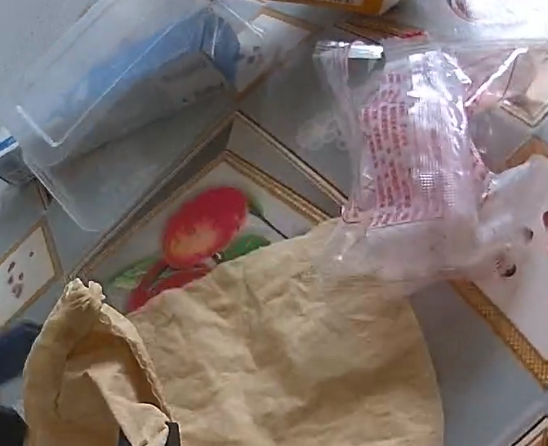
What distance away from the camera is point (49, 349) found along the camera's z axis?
0.399ft

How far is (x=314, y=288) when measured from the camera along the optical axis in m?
0.174

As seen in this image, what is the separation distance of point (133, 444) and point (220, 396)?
63mm

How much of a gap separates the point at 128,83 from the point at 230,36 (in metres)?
0.074

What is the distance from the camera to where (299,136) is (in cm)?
22.8

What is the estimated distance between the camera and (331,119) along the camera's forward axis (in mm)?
223

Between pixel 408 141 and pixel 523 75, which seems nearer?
pixel 408 141

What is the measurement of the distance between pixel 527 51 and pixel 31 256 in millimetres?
298

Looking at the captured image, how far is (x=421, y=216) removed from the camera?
0.150 metres

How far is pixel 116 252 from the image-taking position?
24.9 cm

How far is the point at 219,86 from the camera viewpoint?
0.925 ft

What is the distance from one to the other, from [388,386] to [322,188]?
87 millimetres

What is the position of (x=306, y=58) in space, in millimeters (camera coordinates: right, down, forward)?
(20, -87, 258)

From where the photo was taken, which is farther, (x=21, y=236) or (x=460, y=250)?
(x=21, y=236)

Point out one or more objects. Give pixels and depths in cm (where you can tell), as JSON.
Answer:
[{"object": "crumpled brown paper bag", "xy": [290, 370], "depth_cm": 16.1}, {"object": "clear plastic container", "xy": [133, 83]}]

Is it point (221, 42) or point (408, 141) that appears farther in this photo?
point (221, 42)

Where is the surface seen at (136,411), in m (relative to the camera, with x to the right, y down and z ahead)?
(-0.033, 0.046, 0.114)

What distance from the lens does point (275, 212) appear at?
0.209m
